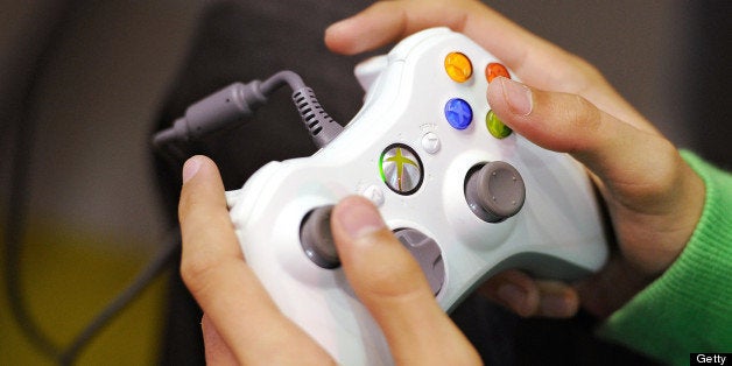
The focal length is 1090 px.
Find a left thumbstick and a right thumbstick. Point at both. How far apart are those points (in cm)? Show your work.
Left thumbstick: pixel (319, 238), depth ≈ 30.0 cm
Right thumbstick: pixel (494, 191), depth ≈ 32.6 cm
Offset in the image plane ≈ 5.3 cm
Depth offset = 32.6 − 30.0 = 2.6 cm
Distance = √(offset in the image plane² + depth offset²) = √(5.3² + 2.6²) = 5.9 cm
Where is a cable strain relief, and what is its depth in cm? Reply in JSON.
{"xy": [315, 118], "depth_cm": 34.6}
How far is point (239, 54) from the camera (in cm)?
42.4
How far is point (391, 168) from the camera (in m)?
0.322
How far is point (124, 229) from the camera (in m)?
0.431
